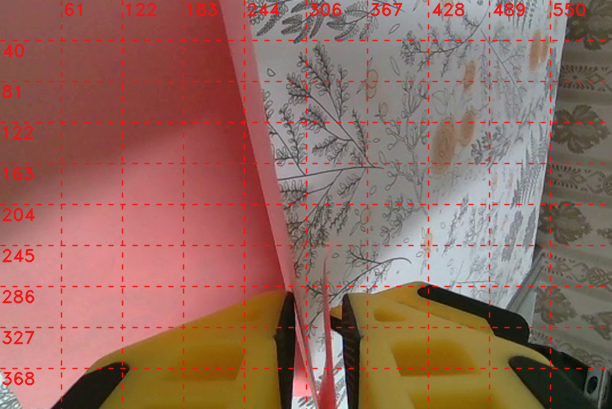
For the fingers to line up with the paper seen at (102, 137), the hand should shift 55 mm to the left.
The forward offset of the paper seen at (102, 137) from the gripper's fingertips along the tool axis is 34 mm.
